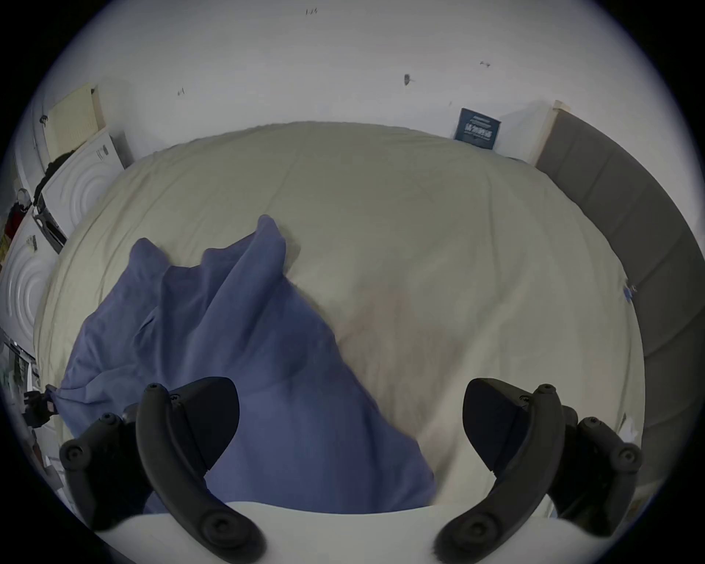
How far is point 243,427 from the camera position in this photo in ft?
0.399

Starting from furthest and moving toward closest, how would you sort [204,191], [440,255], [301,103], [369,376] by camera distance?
1. [301,103]
2. [204,191]
3. [440,255]
4. [369,376]

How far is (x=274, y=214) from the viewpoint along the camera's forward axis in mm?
256

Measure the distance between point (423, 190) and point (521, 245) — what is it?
0.177 metres

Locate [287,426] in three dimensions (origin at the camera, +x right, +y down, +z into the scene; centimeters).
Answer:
(-4.8, 10.7, 12.6)

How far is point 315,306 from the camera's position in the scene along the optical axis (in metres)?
0.185

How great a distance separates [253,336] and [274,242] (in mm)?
102

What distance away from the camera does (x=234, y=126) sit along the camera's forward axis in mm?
630

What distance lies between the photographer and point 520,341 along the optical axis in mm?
167

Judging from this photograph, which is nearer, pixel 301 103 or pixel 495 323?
pixel 495 323

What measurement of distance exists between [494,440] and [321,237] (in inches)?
9.07

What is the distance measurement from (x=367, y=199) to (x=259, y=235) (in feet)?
0.503

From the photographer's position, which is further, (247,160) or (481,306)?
(247,160)

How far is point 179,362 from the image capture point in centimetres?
14.0

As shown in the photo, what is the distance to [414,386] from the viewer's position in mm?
149

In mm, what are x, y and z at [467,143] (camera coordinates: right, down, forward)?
(460, -556, 627)

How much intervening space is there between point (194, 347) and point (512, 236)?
41.9 cm

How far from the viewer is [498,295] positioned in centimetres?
19.6

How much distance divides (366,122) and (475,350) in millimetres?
817

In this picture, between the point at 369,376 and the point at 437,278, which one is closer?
the point at 369,376

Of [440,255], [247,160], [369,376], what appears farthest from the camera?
[247,160]

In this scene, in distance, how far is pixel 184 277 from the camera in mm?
186

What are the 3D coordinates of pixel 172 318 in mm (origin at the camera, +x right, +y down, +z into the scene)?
(-183, 37, 156)
